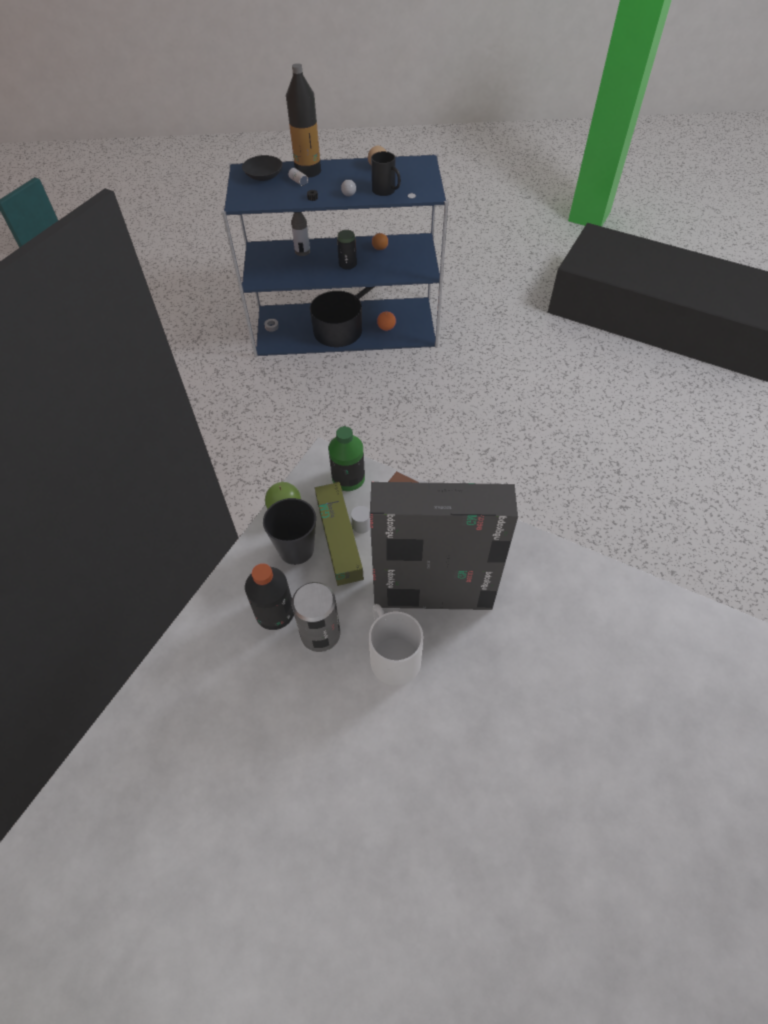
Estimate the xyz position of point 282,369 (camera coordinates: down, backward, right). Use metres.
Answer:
(-0.543, -2.492, -0.387)

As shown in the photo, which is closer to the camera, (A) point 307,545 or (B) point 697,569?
(A) point 307,545

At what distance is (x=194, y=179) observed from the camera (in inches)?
129.18

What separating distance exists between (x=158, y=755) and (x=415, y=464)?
4.674 ft

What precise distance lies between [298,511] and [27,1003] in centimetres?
74.8

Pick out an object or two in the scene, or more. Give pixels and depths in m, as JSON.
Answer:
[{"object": "can", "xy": [316, 616], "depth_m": 0.962}, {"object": "bottle", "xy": [347, 459], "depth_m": 1.168}]

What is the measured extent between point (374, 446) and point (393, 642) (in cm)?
128.3

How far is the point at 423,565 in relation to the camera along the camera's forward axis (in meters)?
0.982

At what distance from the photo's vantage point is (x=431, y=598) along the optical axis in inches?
42.10

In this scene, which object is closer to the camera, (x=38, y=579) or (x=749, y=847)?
(x=749, y=847)

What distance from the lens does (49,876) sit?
88.1cm

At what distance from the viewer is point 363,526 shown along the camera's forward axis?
1.171 meters

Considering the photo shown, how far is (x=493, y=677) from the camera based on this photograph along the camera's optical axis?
1032 mm

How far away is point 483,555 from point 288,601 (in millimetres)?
322

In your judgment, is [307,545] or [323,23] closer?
[307,545]

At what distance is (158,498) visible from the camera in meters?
1.532

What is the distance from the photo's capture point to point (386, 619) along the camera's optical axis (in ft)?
3.290

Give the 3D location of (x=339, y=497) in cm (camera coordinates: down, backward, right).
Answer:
(-2.6, -118.6, -8.1)
